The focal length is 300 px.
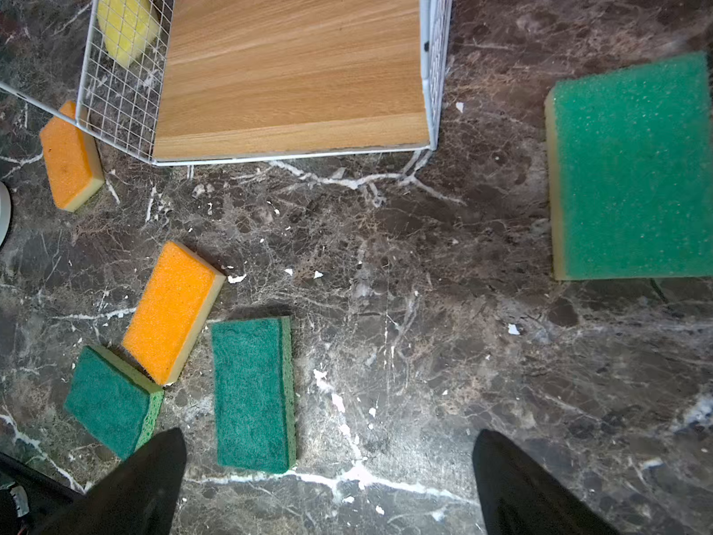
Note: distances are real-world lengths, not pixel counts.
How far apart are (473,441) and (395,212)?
0.166 m

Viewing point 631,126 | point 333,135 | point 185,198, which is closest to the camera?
point 631,126

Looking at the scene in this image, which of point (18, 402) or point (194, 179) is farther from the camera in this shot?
point (18, 402)

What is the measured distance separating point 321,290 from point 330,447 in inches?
4.72

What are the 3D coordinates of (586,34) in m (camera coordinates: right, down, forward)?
(0.156, -0.148, 0.227)

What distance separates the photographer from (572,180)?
202 mm

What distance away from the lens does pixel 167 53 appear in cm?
32.2

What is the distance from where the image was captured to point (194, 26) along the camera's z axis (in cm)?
31.4

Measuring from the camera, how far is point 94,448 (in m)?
0.311

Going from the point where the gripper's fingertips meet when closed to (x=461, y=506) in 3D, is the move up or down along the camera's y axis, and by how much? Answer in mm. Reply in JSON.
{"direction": "down", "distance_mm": 103}

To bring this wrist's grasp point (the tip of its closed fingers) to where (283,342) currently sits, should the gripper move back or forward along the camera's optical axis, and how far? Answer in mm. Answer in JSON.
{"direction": "forward", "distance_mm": 153}

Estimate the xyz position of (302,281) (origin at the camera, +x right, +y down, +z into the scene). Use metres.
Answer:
(-0.050, 0.012, 0.264)

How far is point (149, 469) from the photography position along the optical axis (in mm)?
71

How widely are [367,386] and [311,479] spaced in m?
0.089

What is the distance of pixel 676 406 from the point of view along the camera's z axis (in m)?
0.193

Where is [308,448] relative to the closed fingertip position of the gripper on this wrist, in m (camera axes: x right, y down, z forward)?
(-0.032, 0.089, 0.153)

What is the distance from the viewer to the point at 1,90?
0.441m

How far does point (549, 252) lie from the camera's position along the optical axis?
21.8 cm

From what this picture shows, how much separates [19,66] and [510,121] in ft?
2.317

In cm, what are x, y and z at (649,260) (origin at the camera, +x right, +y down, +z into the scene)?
(16.4, -0.3, 18.8)

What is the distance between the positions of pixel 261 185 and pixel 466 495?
11.33 inches

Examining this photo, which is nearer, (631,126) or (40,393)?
(631,126)

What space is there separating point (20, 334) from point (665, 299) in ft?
2.225

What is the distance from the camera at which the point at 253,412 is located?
0.240 metres

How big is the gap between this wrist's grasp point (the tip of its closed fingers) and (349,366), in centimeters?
15.4

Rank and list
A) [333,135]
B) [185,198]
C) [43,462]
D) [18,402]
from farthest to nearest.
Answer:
1. [18,402]
2. [43,462]
3. [185,198]
4. [333,135]
